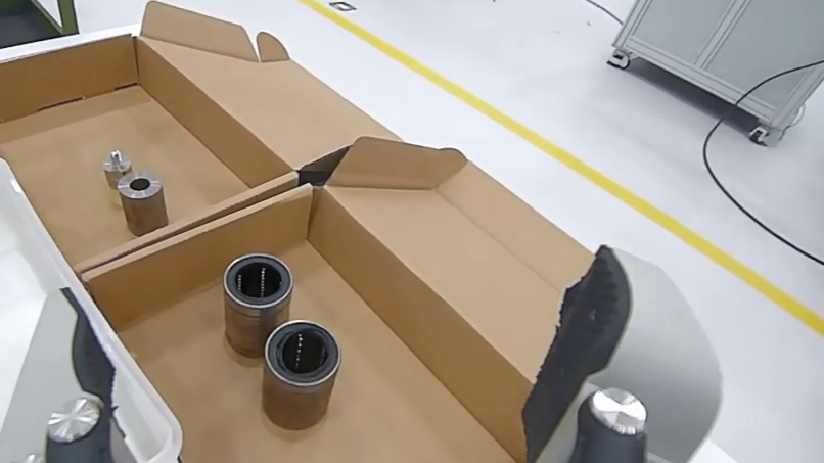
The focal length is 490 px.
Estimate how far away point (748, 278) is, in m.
1.591
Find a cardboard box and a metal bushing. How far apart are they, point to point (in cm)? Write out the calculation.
Cardboard box: pixel (436, 280), depth ≈ 40.8 cm
Metal bushing: pixel (304, 359), depth ≈ 35.7 cm
Offset across the image ≈ 11.8 cm
Depth offset = 40.8 − 35.7 = 5.1 cm
Straight-line distance = √(offset across the image² + depth offset²) = √(11.8² + 5.1²) = 12.9 cm
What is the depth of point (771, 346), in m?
1.380
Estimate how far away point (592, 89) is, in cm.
245.2
